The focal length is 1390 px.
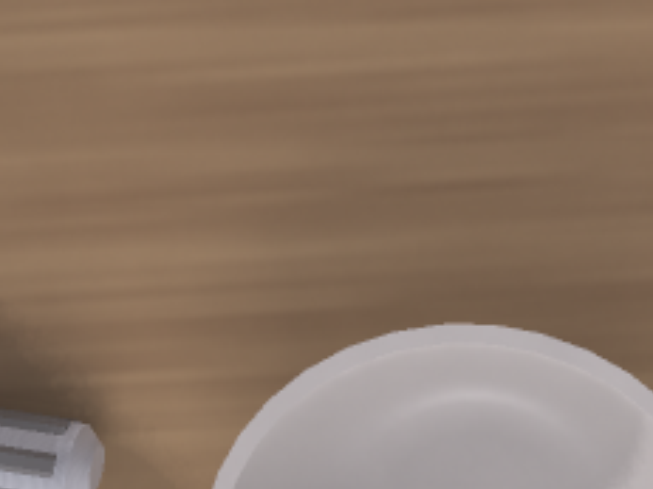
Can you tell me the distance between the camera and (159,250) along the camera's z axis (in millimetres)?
234

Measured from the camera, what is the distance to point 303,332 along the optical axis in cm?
23.4

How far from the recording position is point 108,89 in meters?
0.228

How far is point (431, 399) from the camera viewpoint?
0.750 feet

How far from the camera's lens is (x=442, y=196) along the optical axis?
0.735 feet

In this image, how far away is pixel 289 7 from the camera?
0.220 meters

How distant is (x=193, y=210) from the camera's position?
0.231 m

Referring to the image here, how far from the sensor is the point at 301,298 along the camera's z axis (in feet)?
0.762
